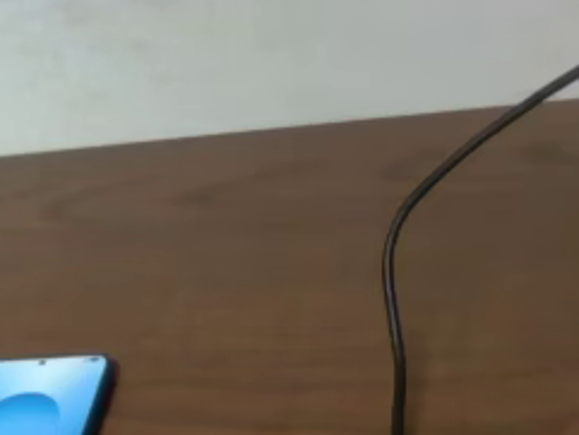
1. Is the camera closer to pixel [258, 388] than to pixel [308, 123]? (Y/N)
Y
2. Find which of pixel [99, 75] and pixel [486, 179] lies farther from the camera.
pixel [99, 75]
3. In this image, which is closer: pixel [49, 205] or pixel [217, 414]?
pixel [217, 414]
4. Estimate the distance between the camera and pixel [22, 316]. Use centimeters. No need to be exact. Number only.
43
